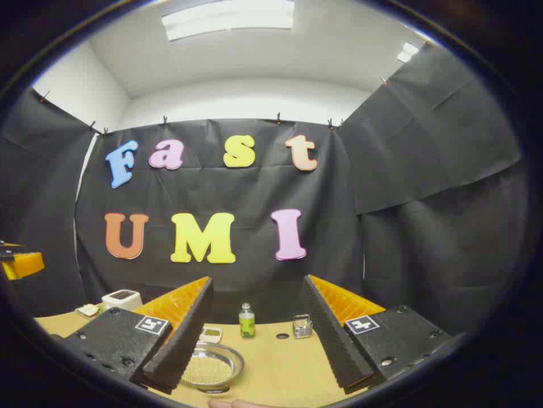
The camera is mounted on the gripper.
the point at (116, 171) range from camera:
0.824 metres
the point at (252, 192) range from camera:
1.050 metres
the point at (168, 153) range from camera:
0.979 metres
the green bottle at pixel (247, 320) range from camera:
0.543 metres
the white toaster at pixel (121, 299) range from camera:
0.477 metres
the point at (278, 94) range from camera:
1.909 metres
